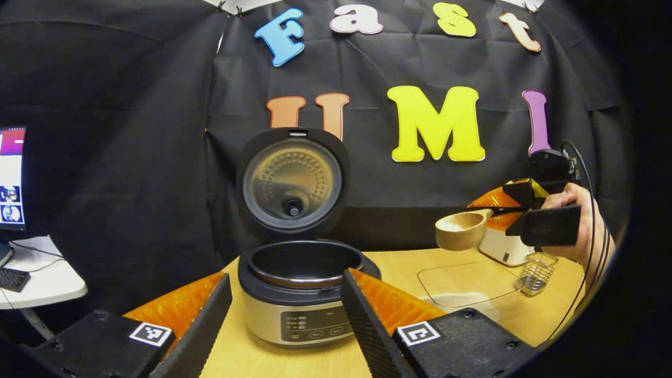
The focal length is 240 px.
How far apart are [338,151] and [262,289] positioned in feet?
0.95

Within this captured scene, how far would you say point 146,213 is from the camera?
0.62m

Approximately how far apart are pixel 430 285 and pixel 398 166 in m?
0.42

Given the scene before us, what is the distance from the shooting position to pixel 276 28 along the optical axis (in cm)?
77.9

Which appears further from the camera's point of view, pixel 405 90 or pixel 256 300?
pixel 405 90

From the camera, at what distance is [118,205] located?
1.735 ft

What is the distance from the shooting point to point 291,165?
0.42 m

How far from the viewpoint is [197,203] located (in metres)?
0.78

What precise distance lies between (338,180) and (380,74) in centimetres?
53.5

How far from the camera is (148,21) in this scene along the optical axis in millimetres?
447

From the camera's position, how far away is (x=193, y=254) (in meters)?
0.76

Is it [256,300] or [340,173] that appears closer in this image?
[256,300]

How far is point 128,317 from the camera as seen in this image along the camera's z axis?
53 mm

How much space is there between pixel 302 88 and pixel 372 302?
2.823ft

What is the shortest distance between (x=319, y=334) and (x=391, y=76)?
2.725 feet

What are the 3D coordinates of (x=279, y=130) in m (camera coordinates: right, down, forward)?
(-0.092, -0.112, 0.368)

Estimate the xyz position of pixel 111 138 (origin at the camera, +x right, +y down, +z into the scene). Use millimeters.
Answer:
(-736, -183, 487)

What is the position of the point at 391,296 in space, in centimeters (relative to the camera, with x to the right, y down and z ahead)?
(3.3, 6.6, 11.3)

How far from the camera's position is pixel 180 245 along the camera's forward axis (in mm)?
723

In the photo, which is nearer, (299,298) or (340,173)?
(299,298)

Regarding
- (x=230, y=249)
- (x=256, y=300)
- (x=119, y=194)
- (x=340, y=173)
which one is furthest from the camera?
(x=230, y=249)

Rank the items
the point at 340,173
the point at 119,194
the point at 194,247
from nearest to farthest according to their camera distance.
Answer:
the point at 340,173
the point at 119,194
the point at 194,247

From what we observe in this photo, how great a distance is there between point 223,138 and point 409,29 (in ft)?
2.92
